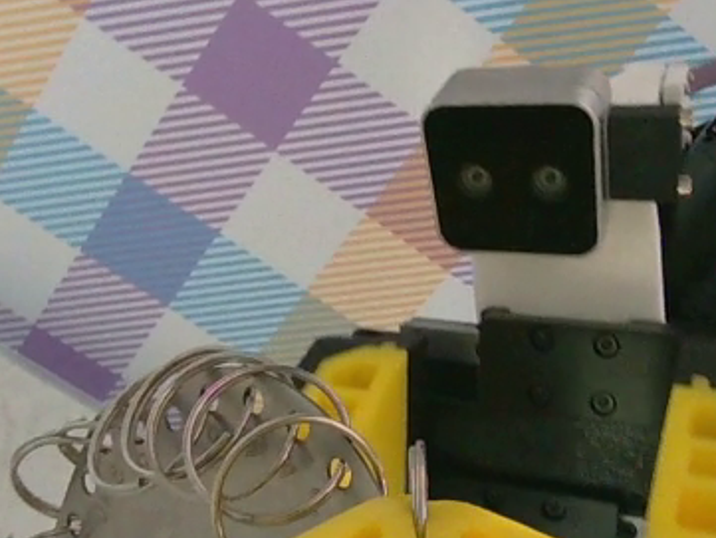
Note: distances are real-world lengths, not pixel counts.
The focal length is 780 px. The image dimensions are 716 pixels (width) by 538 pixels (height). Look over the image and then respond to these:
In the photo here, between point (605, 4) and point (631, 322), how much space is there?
0.43 metres

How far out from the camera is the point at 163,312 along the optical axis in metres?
0.70

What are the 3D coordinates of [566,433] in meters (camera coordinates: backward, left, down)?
(-0.196, -0.053, 0.042)

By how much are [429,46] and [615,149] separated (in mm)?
428

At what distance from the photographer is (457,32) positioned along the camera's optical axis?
1.886 ft

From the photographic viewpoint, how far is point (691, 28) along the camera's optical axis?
0.55 meters

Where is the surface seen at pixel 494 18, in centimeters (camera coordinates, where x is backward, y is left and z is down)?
(-56.7, -10.2, -18.6)

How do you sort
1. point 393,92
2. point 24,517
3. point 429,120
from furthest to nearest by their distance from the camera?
1. point 393,92
2. point 24,517
3. point 429,120

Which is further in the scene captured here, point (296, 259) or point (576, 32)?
point (296, 259)

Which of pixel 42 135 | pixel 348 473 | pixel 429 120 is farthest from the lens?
pixel 42 135

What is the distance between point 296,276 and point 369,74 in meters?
0.18

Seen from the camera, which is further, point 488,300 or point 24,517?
point 24,517

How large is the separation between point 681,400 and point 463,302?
50.9 centimetres

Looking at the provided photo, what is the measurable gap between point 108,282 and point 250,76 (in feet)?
0.74

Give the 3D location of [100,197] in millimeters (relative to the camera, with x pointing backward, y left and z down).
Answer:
(-660, 212, -60)

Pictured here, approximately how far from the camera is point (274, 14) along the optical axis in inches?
23.01

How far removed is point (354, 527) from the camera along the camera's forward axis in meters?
0.08

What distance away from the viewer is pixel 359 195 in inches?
25.06

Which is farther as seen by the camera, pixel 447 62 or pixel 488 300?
pixel 447 62

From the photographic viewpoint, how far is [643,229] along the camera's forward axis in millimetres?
184

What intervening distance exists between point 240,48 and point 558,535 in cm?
48.6

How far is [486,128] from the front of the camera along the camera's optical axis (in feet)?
0.58

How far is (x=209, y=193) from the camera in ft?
2.13
